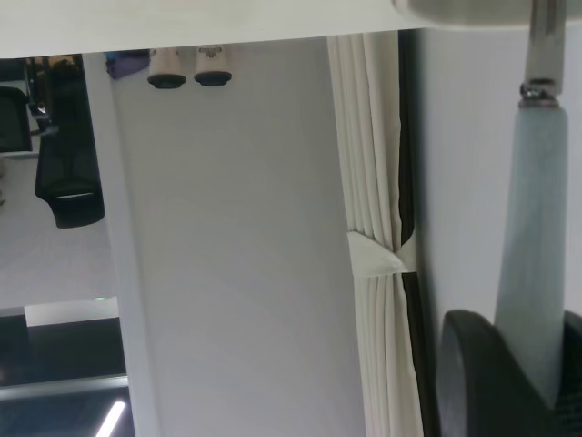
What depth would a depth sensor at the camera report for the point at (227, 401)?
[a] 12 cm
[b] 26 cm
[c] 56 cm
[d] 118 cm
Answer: [d] 118 cm
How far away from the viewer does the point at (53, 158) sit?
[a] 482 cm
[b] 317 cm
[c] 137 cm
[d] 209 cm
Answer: [d] 209 cm
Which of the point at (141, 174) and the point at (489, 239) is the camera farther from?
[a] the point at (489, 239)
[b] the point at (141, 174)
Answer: [b] the point at (141, 174)
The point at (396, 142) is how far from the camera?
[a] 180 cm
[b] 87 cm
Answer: [b] 87 cm
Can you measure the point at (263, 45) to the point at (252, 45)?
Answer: 2 cm
